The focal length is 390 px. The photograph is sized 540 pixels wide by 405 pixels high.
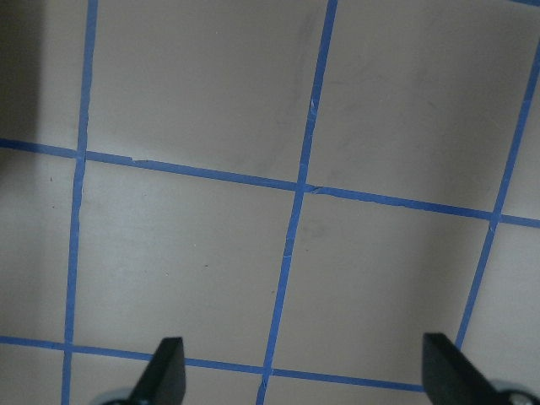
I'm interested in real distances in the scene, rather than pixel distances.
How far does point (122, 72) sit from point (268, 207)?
217mm

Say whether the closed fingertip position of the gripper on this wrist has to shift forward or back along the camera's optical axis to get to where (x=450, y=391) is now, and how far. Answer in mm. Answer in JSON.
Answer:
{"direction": "back", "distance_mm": 38}

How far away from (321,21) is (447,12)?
0.139m

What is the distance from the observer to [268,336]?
1.614 ft

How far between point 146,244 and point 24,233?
0.139 m

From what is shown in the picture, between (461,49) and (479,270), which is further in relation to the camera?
(479,270)

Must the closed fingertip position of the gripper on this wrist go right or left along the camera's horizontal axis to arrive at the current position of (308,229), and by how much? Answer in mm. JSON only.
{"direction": "right", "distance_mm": 32}

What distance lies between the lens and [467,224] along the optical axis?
1.566 ft

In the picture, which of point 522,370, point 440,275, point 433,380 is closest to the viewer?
point 433,380

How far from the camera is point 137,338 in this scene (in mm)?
483

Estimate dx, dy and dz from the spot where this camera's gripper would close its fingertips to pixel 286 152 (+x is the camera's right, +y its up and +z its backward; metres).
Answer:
(0.005, 0.117, -0.287)

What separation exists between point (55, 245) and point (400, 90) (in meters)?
0.434

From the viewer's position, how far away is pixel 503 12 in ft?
1.414

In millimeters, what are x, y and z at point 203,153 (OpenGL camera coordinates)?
(-76, 57, -443)

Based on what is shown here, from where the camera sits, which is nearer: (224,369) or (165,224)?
(165,224)

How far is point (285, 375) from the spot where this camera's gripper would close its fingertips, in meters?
0.381

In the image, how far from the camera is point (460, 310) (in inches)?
19.68

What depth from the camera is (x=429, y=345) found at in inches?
5.43

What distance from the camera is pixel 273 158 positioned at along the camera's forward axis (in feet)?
1.471

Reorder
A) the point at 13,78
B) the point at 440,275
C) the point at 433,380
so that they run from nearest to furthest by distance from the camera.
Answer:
the point at 433,380 < the point at 13,78 < the point at 440,275

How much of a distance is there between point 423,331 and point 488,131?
259 millimetres

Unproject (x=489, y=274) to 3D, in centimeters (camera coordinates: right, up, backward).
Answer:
(27.5, -8.9, -49.2)

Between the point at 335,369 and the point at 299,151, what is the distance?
0.934ft

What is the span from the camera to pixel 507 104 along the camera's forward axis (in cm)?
45.1

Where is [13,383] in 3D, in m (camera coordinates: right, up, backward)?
(-0.321, -0.224, -0.485)

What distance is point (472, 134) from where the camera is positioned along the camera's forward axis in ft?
1.495

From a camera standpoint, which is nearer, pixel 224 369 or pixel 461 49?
pixel 461 49
